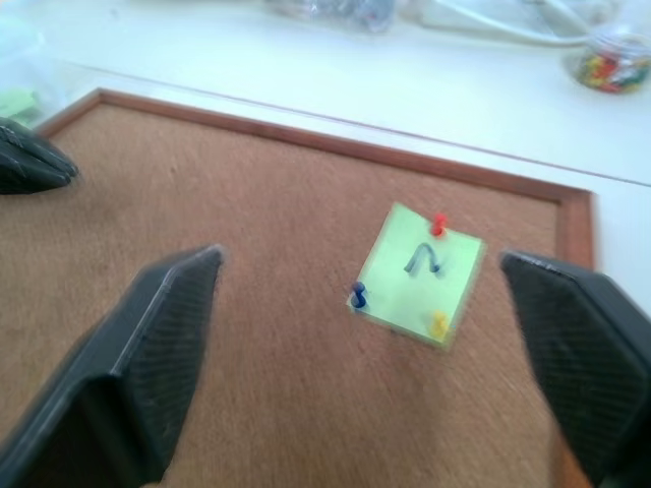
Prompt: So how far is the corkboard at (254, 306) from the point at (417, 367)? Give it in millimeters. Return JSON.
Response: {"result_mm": 84}

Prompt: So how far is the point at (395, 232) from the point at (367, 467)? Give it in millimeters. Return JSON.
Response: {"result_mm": 126}

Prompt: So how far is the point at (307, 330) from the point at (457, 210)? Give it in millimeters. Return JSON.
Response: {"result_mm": 121}

